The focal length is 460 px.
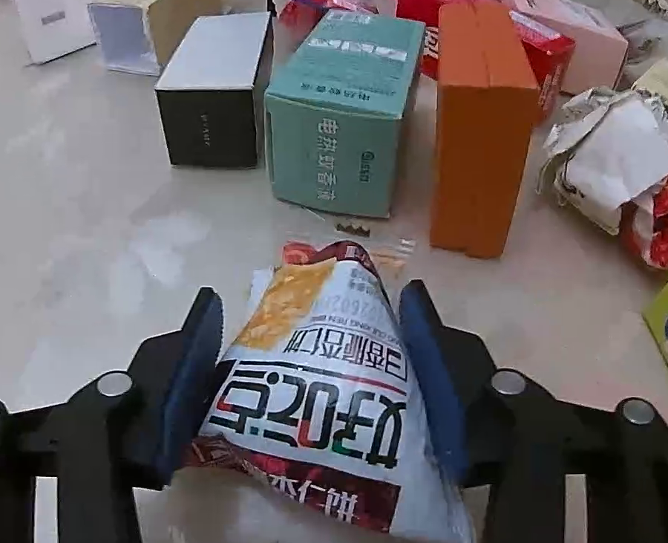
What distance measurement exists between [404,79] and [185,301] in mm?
107

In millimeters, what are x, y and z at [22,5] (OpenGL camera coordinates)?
(-206, 165, -209)

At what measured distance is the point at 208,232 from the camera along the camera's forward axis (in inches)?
6.49

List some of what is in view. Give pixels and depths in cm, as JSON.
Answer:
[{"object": "teal box", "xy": [344, 123], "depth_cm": 14.0}, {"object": "dark grey box", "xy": [211, 101], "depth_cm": 15.9}, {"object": "snack bag", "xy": [326, 398], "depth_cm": 8.9}, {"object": "orange box", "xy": [482, 145], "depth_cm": 12.5}]

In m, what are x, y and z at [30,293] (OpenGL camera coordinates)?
(-0.110, -0.013, -0.140)

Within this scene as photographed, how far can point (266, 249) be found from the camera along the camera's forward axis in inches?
6.36

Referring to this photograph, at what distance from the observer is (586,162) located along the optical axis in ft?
0.50

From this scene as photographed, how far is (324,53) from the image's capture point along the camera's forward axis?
0.515ft

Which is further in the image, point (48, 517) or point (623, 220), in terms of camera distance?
point (623, 220)

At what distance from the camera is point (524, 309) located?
0.15 m

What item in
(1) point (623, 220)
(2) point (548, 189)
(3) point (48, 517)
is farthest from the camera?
(2) point (548, 189)

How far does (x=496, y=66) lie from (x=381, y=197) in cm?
6.3

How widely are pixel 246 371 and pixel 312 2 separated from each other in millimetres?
203

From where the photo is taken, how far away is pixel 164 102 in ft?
0.52

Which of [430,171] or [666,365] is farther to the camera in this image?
[430,171]

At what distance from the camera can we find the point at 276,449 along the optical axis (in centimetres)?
8.5

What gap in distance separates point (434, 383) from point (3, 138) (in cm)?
24.3

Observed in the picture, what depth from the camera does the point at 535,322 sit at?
0.485ft
